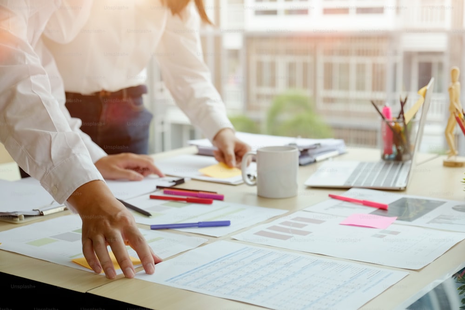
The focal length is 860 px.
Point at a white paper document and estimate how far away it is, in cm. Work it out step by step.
Position in the image: (202, 214)
Edges: (132, 211), (287, 211)
Size in pixels = 287 - 132 = 155 px
True size ≈ 27.1 cm
Distance = focal length × true size / size in pixels = 860 × 27.1 / 155 = 150.4 cm
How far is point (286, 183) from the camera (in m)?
1.592
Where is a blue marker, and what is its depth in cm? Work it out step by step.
Position in the image: (193, 224)
Edges: (150, 227), (230, 222)
Size in pixels = √((230 - 150)² + (227 - 222)²) = 80 px
True size ≈ 13.3 cm
Distance = focal length × true size / size in pixels = 860 × 13.3 / 80 = 143.0 cm
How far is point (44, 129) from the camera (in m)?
1.381
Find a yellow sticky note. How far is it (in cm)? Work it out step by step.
Position in the image: (111, 256)
Edges: (72, 261), (139, 261)
Size in pixels = 139 - 72 = 67 px
True size ≈ 10.0 cm
Distance = focal length × true size / size in pixels = 860 × 10.0 / 67 = 128.4 cm
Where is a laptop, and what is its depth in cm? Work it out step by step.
Position in the image: (373, 168)
Edges: (306, 185), (422, 135)
Size in pixels = √((422 - 306)² + (185 - 135)²) = 126 px
True size ≈ 25.7 cm
Distance = focal length × true size / size in pixels = 860 × 25.7 / 126 = 175.4 cm
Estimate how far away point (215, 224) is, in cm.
142.4
